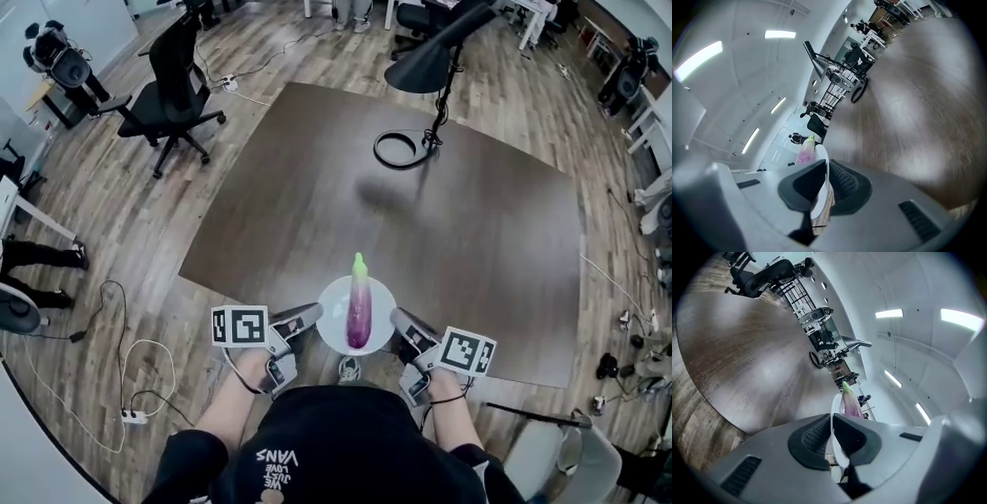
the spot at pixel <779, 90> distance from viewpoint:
383 cm.
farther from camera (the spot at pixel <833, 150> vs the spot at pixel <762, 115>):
The spot at pixel <762, 115>.
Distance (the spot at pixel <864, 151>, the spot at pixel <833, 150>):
24 cm.
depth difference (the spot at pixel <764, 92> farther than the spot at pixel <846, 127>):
241 cm.
